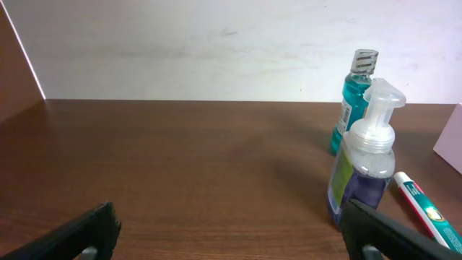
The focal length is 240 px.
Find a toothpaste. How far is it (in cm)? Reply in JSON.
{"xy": [446, 237], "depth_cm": 26.0}
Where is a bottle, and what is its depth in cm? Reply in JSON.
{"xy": [363, 170], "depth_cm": 23.3}
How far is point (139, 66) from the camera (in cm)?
60.1
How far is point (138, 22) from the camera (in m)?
0.548
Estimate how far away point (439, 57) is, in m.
0.548
